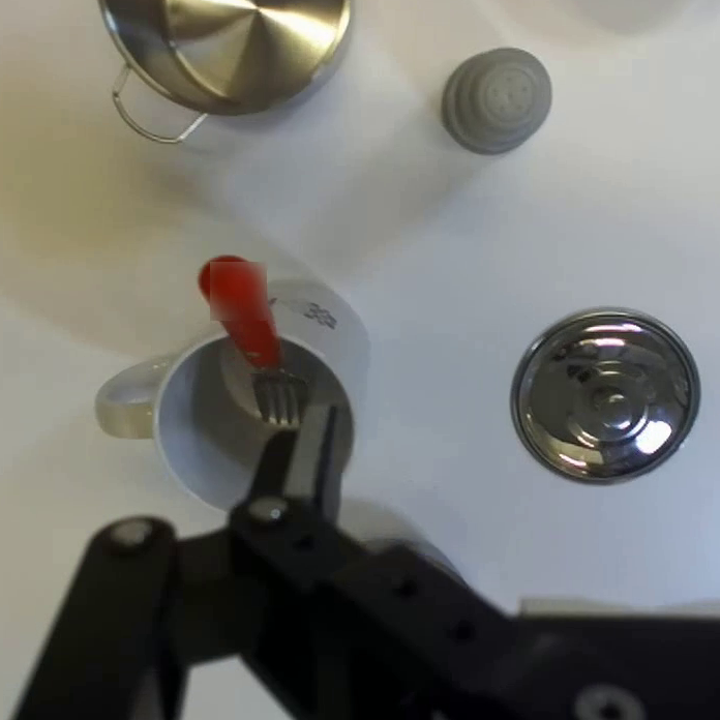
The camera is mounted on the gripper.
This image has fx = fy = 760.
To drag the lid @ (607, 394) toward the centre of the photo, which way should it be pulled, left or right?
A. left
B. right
A

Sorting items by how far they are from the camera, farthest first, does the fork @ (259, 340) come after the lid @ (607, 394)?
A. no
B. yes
B

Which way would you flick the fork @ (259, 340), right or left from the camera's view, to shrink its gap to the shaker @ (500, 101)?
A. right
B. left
A

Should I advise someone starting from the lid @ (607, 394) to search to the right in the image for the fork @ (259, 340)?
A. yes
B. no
B

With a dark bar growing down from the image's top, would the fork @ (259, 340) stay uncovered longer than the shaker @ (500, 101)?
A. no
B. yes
B

